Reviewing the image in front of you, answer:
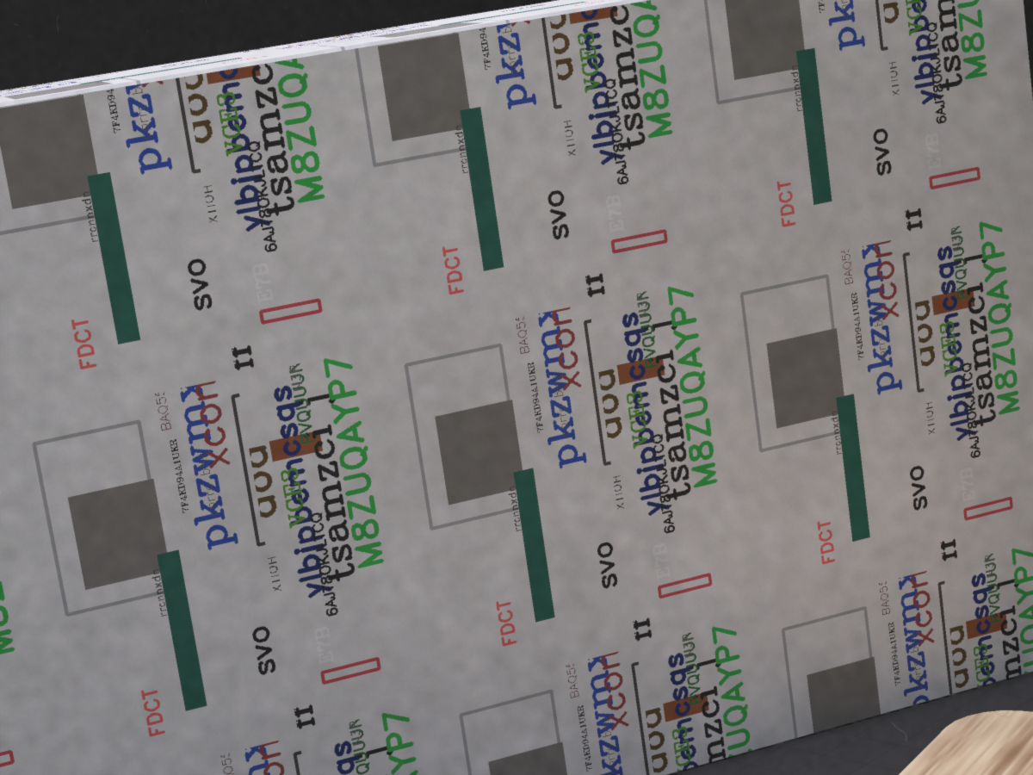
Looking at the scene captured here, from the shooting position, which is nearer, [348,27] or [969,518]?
[969,518]

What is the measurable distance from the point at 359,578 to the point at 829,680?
12.6cm

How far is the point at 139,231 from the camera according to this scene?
0.482m

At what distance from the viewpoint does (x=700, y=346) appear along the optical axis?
1.744ft

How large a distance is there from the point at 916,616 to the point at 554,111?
161mm

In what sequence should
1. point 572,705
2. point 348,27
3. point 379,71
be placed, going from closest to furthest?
point 379,71
point 572,705
point 348,27

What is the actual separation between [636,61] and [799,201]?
54 millimetres

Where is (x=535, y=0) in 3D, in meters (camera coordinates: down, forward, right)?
(-0.141, 0.814, 0.007)

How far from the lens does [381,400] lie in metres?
0.506

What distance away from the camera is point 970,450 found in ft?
1.842

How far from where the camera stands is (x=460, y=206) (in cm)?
50.6

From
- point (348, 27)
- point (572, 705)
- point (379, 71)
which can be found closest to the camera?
point (379, 71)

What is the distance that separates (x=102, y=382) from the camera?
0.484 metres

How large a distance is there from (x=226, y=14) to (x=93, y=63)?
0.054 m

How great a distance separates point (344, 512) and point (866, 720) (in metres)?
0.150

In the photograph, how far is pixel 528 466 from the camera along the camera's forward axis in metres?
0.521

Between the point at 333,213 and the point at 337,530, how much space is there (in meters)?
0.072

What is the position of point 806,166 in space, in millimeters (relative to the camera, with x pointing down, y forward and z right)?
(-53, 534, 69)

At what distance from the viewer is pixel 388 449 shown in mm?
509

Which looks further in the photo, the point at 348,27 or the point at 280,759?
the point at 348,27

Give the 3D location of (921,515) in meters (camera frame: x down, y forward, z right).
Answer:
(0.032, 0.560, 0.101)

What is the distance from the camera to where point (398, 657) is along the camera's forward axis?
20.37 inches
